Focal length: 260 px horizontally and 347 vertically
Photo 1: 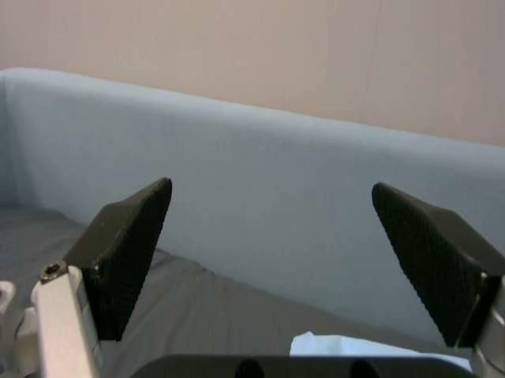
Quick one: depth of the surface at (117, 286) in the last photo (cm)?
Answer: 8.1
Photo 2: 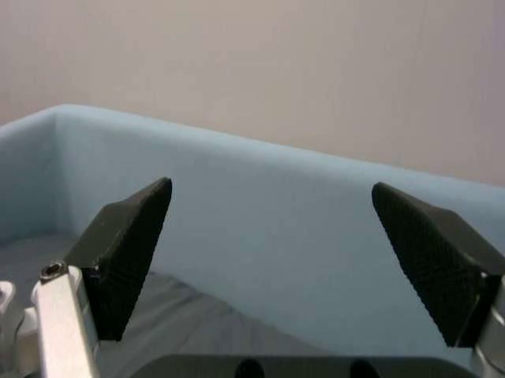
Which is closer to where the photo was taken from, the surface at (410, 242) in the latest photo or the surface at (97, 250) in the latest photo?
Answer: surface at (97, 250) in the latest photo
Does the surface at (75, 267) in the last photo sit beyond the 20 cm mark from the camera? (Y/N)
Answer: N
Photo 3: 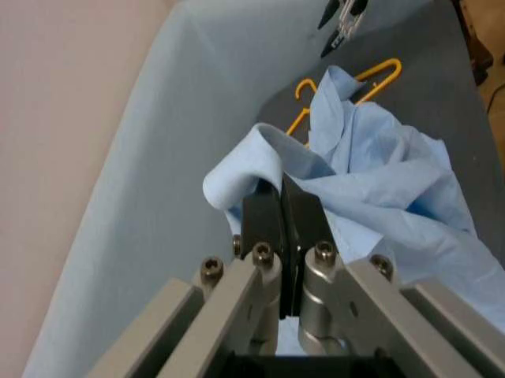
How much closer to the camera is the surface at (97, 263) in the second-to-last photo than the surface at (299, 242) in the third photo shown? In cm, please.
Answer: 2.8
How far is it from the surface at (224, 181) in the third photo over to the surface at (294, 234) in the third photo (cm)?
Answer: 5.9
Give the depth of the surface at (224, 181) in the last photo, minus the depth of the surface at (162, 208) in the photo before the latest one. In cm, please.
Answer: 3.7
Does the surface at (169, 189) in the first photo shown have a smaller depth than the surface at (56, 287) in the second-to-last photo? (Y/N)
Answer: N
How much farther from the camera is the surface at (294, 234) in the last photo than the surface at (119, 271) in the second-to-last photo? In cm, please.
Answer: 2.4
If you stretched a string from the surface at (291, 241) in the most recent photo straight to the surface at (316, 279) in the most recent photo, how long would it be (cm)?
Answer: 1.8
